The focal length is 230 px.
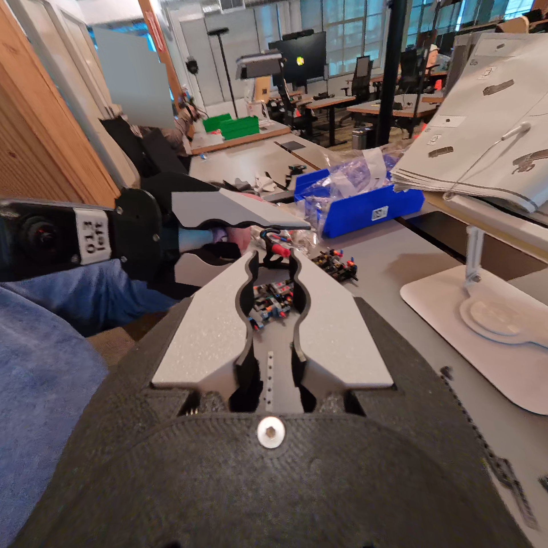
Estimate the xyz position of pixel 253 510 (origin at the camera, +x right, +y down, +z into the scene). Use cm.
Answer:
(-0.4, 4.1, 4.0)

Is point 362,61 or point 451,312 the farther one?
point 362,61

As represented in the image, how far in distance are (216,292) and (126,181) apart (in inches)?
197.56

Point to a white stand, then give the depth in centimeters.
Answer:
(474, 311), 35.1 centimeters

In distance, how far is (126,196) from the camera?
179 millimetres

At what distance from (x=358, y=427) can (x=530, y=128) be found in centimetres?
37.5

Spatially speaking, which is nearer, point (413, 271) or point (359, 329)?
point (359, 329)

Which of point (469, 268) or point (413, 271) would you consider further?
point (413, 271)

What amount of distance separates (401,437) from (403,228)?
607 mm

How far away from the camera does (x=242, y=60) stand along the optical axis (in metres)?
1.466

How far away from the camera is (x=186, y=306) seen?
8.9 cm

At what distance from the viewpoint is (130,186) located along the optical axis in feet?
13.755

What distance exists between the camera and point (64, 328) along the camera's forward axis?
29.4 cm

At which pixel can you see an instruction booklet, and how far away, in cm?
(489, 133), 28.9 cm

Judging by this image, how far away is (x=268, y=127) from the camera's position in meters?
1.864

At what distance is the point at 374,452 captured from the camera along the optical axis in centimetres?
4.7

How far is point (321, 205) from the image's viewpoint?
657 mm

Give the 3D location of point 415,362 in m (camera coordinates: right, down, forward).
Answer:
(0.042, 0.027, 0.069)

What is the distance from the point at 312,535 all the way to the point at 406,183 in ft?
1.454

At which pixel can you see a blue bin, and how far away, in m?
[356, 204], 0.528 m
